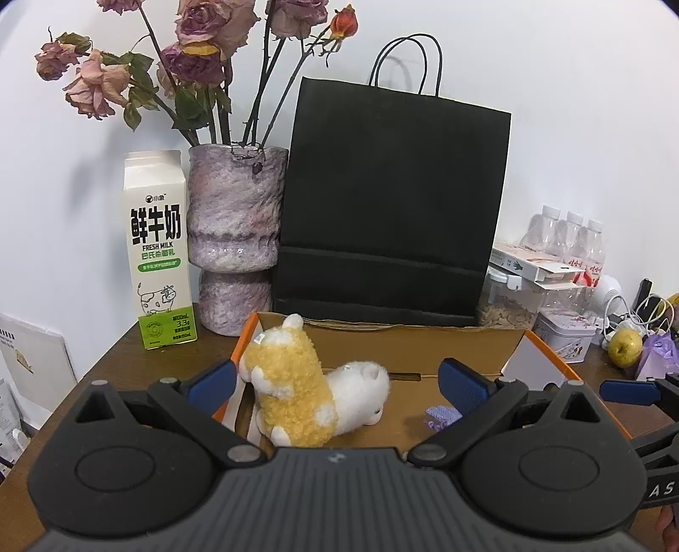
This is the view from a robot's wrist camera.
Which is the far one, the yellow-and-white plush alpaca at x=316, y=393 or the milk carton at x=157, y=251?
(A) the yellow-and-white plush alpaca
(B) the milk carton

(B) the milk carton

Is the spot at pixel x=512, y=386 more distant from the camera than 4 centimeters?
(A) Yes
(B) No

(A) Yes

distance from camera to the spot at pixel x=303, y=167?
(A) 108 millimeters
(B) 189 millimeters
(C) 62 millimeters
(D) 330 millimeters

(D) 330 millimeters

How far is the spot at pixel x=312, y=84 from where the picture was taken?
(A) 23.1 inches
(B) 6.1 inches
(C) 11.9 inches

(C) 11.9 inches

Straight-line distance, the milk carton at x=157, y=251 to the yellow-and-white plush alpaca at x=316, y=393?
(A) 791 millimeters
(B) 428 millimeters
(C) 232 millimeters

(C) 232 millimeters

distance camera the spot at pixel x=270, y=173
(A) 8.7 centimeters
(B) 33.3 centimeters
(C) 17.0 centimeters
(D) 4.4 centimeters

(B) 33.3 centimeters

